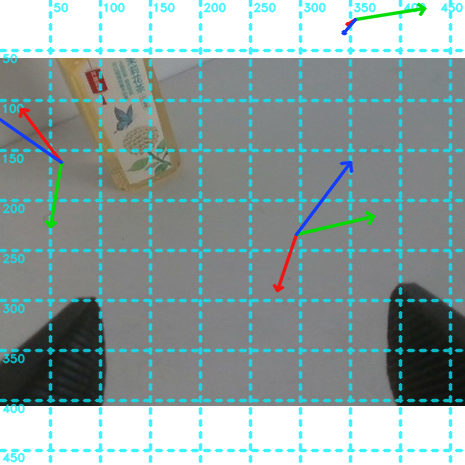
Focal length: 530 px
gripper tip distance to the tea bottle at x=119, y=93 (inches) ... 11.6
